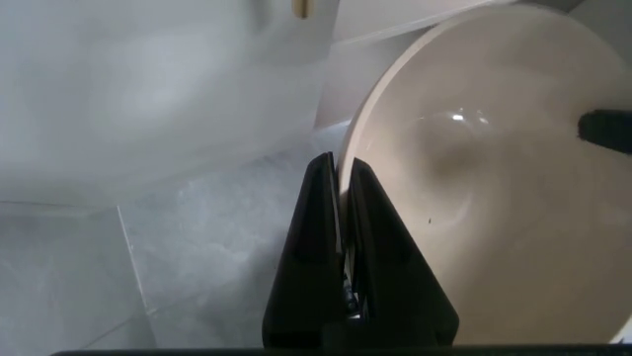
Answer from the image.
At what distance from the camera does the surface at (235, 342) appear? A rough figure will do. 71 cm
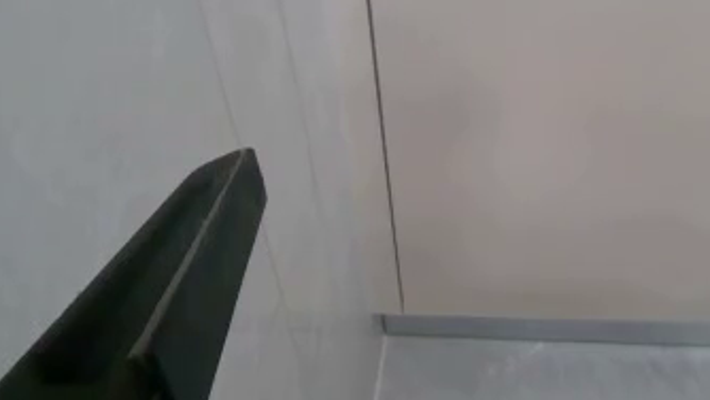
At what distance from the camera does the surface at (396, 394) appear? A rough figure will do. 81 cm
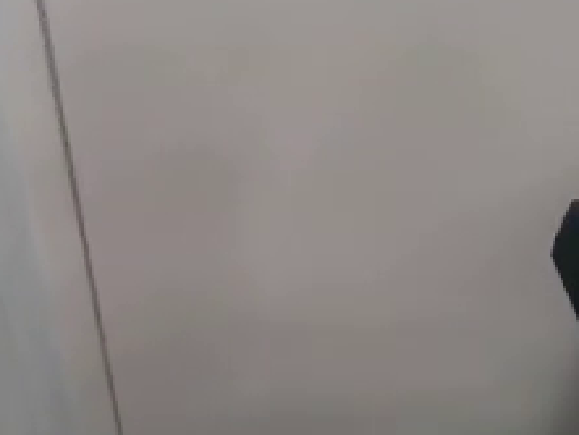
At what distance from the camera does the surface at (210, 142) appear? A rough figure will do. 54 cm
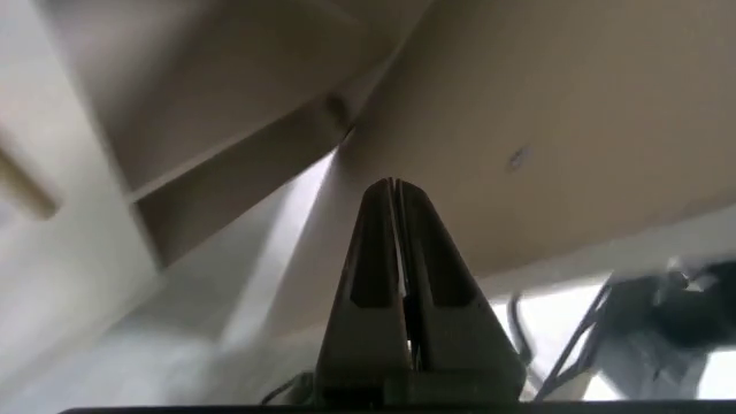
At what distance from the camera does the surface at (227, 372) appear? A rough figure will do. 64 cm
